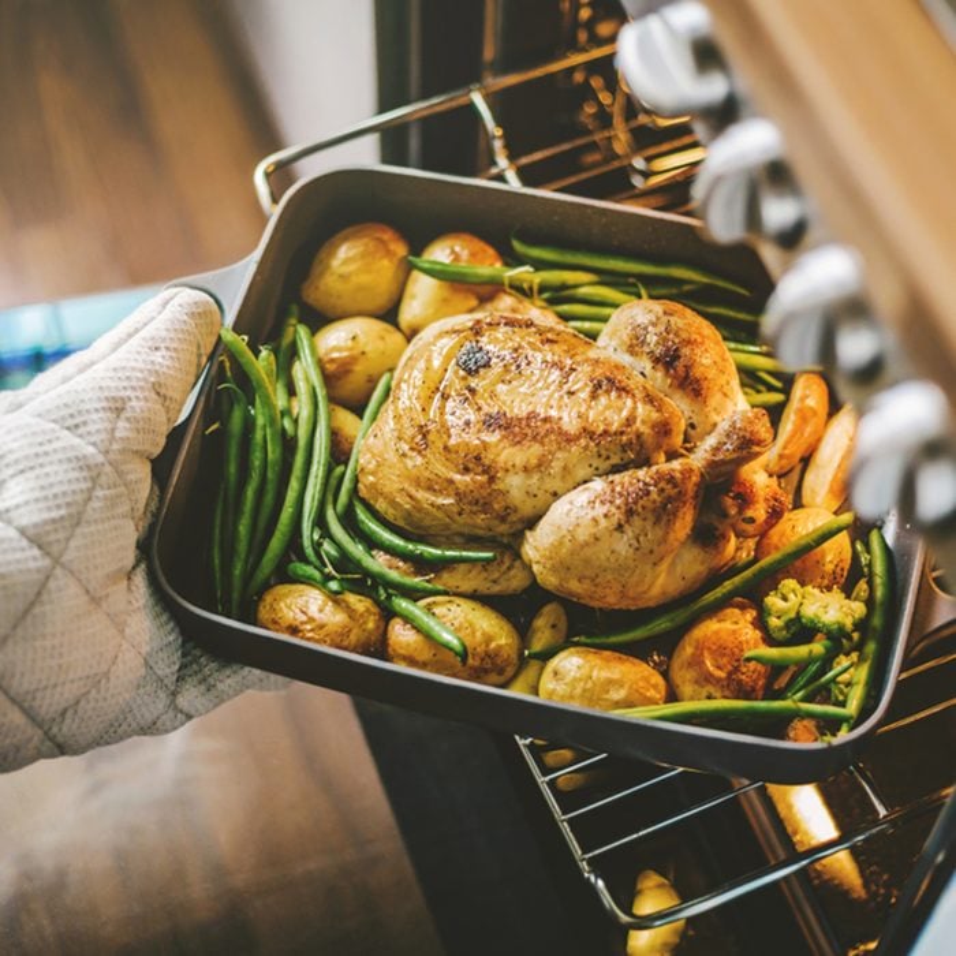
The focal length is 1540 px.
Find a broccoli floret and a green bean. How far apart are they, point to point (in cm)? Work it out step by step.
Broccoli floret: at (810, 612), depth ~ 67.7 cm
Green bean: at (721, 589), depth ~ 69.6 cm
Gap across the image ~ 3.7 cm
Depth gap = 69.6 - 67.7 = 1.9 cm
Distance = sqrt(gap across the image**2 + depth gap**2) = sqrt(3.7**2 + 1.9**2) = 4.2 cm
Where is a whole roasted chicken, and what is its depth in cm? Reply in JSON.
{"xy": [568, 448], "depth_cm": 66.7}
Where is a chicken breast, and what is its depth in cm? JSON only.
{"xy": [504, 425], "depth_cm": 67.5}
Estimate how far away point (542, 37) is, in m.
0.89
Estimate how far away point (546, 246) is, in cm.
79.8
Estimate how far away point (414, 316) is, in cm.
79.1
